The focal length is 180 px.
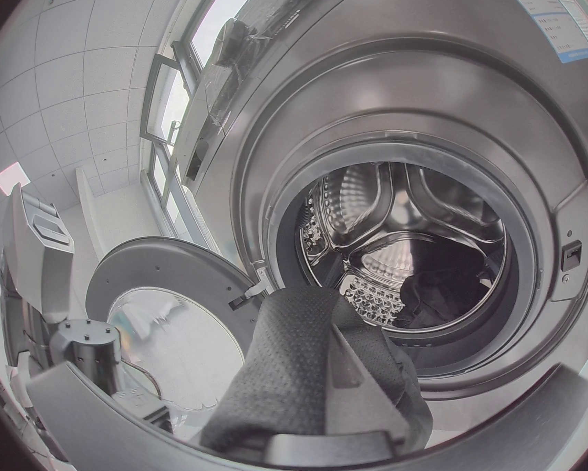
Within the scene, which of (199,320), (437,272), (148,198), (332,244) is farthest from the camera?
(148,198)

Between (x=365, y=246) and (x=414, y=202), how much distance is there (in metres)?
0.189

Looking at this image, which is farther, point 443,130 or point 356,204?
point 356,204

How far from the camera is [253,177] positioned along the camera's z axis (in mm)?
217

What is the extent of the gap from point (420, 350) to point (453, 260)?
0.256 metres

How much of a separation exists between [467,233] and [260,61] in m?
0.491

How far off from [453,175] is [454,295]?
0.345 m

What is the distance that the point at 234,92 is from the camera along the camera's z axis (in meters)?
0.160

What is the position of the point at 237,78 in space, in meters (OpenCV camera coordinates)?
(-0.064, -0.167, 0.146)

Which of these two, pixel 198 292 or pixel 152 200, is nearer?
pixel 198 292

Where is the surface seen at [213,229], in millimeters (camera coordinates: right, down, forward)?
(-164, -11, 350)

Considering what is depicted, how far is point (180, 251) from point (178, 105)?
217.1 centimetres

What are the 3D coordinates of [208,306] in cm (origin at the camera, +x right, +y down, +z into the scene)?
(-14.3, 11.9, 27.5)

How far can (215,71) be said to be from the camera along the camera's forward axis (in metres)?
0.167

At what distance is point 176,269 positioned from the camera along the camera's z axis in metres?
0.265

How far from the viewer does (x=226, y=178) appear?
9.59 inches

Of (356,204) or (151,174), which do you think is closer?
(356,204)

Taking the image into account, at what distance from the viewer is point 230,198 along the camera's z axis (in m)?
0.259

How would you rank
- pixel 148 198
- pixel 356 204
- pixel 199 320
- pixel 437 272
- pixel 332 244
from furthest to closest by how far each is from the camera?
pixel 148 198 > pixel 332 244 > pixel 356 204 > pixel 437 272 > pixel 199 320

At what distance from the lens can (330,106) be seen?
124 millimetres

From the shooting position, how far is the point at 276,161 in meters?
0.186

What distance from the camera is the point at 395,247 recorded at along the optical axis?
1.403 ft

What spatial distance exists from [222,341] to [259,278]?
0.131m
